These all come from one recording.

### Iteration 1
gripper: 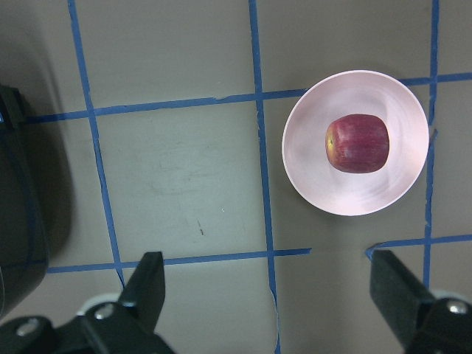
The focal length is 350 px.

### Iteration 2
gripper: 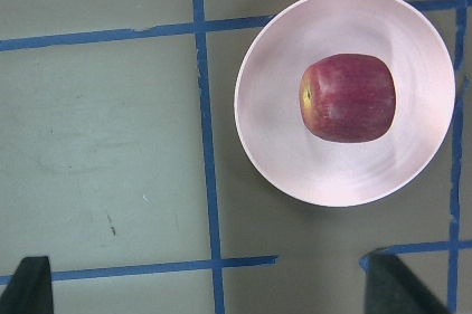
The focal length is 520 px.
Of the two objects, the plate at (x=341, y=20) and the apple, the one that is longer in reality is the plate.
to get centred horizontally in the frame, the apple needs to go left.
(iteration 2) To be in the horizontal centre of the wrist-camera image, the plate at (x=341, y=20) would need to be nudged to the left.
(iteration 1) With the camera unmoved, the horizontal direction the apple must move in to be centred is left.
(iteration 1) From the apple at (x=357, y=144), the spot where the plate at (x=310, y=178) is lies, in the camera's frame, 41 millimeters to the left, 41 millimeters down and 79 millimeters forward.
